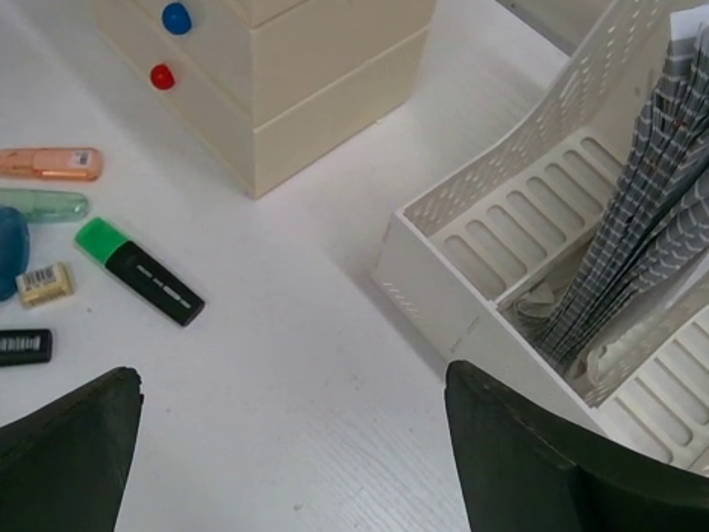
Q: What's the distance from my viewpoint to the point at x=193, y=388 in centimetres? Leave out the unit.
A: 39.0
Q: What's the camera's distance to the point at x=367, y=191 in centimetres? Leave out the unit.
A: 48.3
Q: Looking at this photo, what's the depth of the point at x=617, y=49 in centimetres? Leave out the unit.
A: 41.7
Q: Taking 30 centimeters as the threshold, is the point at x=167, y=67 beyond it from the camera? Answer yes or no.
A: yes
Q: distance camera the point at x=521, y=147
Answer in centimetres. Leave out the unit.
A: 45.1
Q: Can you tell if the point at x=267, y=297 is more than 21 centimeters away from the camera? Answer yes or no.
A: yes
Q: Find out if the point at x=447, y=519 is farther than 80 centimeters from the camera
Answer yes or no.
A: no
